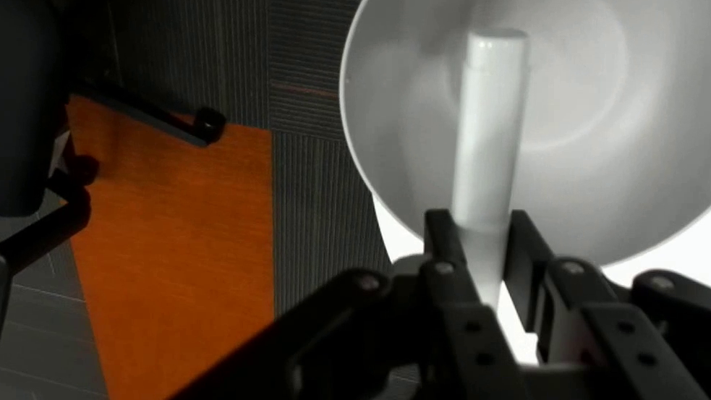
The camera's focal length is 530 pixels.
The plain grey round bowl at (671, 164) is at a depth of 0.8 ft.
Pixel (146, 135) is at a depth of 4.0 ft.
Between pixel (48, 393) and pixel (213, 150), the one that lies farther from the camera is pixel (48, 393).
